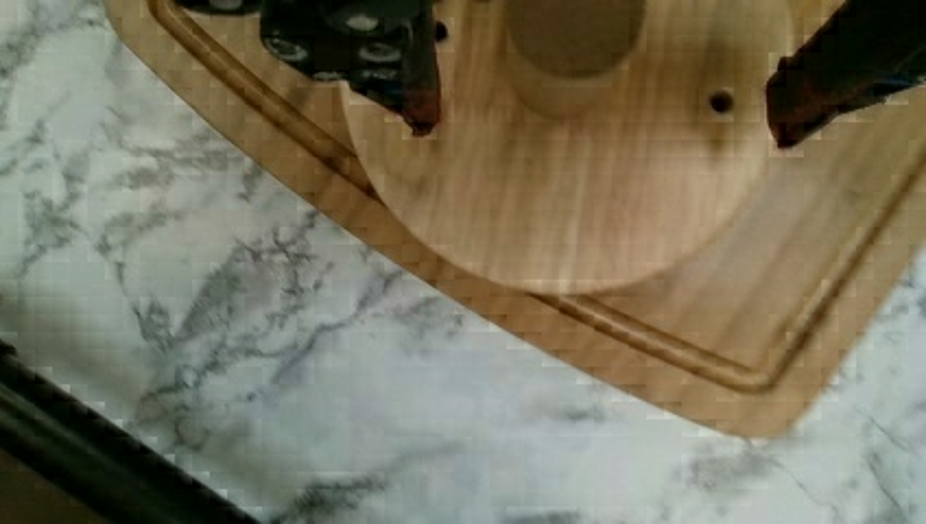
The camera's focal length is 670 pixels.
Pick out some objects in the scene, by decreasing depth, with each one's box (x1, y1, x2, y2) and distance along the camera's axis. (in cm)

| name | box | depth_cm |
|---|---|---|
| wooden cutting board | [107, 0, 926, 437] | 24.1 |
| round wooden board | [343, 0, 795, 295] | 21.1 |

